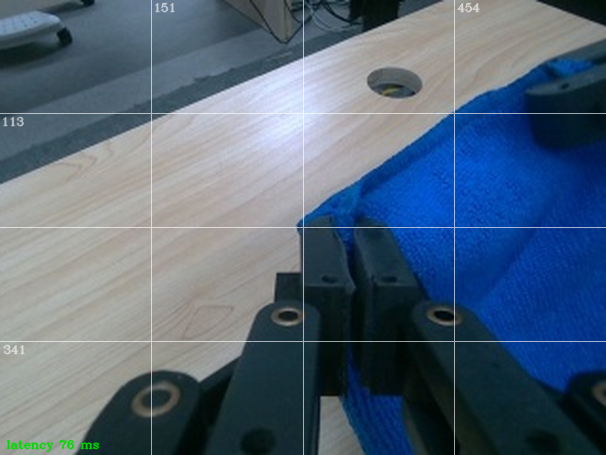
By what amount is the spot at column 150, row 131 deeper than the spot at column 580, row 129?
From the camera, the spot at column 150, row 131 is more distant than the spot at column 580, row 129 by 196 millimetres.
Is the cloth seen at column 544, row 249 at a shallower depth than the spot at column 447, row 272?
No
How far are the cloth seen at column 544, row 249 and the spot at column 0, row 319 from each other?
The segment joining the cloth seen at column 544, row 249 and the spot at column 0, row 319 has a length of 271 millimetres.
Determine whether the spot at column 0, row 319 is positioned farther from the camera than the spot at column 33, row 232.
No
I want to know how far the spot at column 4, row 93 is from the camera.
From the lens, the spot at column 4, row 93 is about 1354 millimetres away.
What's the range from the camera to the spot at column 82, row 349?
In camera coordinates, the spot at column 82, row 349 has a depth of 216 millimetres.
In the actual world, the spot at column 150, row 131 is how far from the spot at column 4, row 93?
The segment joining the spot at column 150, row 131 and the spot at column 4, row 93 has a length of 1396 millimetres.
